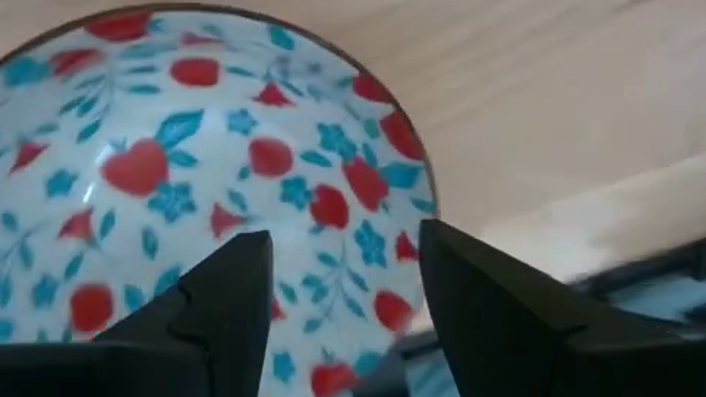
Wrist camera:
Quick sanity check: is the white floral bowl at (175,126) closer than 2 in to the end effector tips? no
